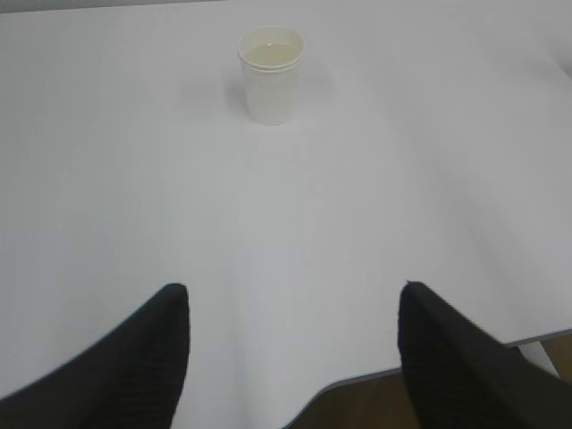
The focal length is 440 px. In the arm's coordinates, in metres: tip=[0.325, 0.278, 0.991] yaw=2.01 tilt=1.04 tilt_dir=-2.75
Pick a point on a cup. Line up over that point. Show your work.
Cup: pixel (271, 49)
Spot straight below the gripper: below the image
Offset right in the image: about -0.009 m
Offset up in the image: about 0.387 m
Image right, in the arm's axes = (cos(yaw), sin(yaw)) = (cos(2.01), sin(2.01)) = (-0.425, 0.905)
Image up, in the arm's axes = (-sin(yaw), cos(yaw)) = (-0.905, -0.425)
Move = offset right * image right + offset up * image up = -0.009 * (-0.425, 0.905) + 0.387 * (-0.905, -0.425) = (-0.346, -0.173) m
New position = tip + move = (0.325, 0.278) + (-0.346, -0.173) = (-0.021, 0.105) m
Length of the move = sqrt((-0.346)^2 + (-0.173)^2) = 0.387 m
Lined up already (within 0.02 m)? 0.387 >= 0.02, so no
